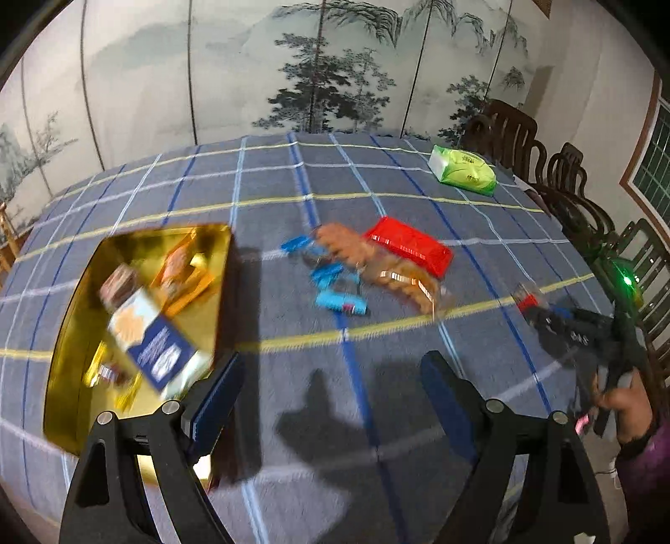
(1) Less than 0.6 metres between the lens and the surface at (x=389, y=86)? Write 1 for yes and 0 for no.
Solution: 0
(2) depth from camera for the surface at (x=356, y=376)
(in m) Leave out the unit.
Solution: 0.208
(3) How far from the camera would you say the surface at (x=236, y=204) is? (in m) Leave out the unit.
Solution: 0.336
